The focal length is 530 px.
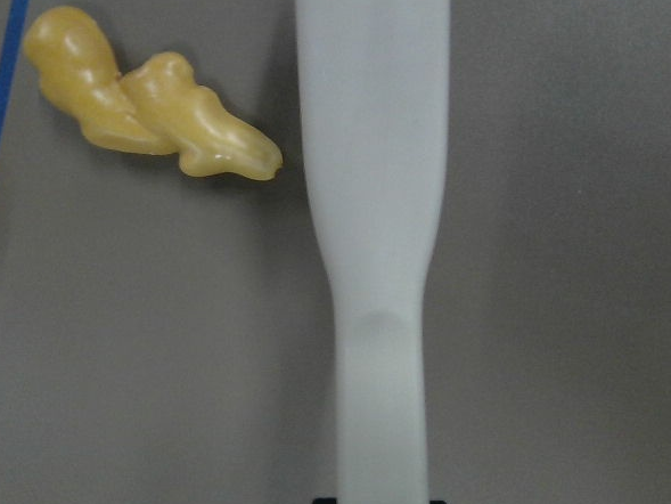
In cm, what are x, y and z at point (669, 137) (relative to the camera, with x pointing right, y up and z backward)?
(14.3, 4.9, -22.5)

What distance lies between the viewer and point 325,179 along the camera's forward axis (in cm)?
12.8

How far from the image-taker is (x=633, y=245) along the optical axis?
0.757 feet

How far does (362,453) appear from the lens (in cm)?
12.6

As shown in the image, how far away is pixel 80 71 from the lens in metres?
0.240

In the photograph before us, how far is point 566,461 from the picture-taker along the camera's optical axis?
0.799ft

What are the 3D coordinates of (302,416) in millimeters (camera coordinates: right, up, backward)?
(-16, -82, -263)

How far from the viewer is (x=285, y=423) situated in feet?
0.870

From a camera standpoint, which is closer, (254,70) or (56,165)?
(254,70)

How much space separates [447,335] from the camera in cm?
24.8

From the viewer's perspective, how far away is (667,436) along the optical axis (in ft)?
0.772

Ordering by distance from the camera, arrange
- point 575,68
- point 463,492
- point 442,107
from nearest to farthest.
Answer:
1. point 442,107
2. point 575,68
3. point 463,492

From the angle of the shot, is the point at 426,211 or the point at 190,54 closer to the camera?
the point at 426,211

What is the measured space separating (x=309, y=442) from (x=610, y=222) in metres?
0.175

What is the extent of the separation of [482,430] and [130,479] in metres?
0.186

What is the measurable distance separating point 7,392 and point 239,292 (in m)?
0.149

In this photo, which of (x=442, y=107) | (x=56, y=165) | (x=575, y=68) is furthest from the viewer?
(x=56, y=165)

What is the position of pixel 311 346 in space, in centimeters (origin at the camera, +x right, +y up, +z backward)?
(-1.2, -4.6, -25.9)

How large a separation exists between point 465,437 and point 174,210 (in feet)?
0.591

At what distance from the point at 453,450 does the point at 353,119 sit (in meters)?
0.187

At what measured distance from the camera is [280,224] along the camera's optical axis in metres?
0.258

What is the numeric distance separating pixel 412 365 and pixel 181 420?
186mm

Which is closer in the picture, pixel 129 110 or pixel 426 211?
pixel 426 211
